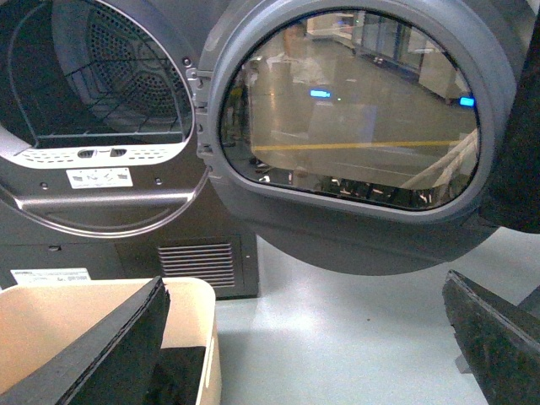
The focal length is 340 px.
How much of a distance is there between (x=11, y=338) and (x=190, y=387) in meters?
0.312

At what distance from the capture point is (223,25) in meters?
0.428

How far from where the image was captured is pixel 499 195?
0.376m

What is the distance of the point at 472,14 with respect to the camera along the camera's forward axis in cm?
32.3

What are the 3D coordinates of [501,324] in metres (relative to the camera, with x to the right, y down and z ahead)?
(0.053, 0.027, 0.076)

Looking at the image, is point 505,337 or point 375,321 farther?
point 375,321

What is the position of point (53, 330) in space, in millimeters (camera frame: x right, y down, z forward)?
(-392, 223, 601)

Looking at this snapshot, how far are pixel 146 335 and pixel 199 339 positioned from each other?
593 millimetres

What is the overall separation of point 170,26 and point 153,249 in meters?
0.439

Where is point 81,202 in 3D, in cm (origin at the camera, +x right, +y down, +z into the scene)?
(-37.6, -1.0, 66.3)

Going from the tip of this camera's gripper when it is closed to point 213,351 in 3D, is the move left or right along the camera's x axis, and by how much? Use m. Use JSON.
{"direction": "left", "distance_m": 0.093}

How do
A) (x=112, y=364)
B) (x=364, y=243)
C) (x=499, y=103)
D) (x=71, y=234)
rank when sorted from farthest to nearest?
(x=71, y=234) > (x=364, y=243) > (x=499, y=103) > (x=112, y=364)

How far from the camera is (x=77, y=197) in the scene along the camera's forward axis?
666 millimetres

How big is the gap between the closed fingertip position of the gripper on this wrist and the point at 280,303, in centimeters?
74.6

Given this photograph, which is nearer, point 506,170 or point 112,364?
point 112,364

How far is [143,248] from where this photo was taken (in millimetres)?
720

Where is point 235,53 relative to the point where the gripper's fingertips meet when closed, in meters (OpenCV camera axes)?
(-0.051, -0.213, 0.316)

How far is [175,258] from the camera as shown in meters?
0.742

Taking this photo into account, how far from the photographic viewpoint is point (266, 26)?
0.392 m

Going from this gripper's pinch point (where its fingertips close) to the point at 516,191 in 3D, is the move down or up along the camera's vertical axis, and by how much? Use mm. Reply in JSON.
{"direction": "up", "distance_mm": 40}

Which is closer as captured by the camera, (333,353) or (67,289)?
(67,289)

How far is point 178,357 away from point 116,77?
62.5 centimetres

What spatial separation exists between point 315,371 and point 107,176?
56.1 centimetres

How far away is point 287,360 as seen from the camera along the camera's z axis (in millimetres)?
687

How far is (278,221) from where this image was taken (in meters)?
0.553

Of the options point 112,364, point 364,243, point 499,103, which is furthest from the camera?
point 364,243

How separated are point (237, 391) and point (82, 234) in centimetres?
44.3
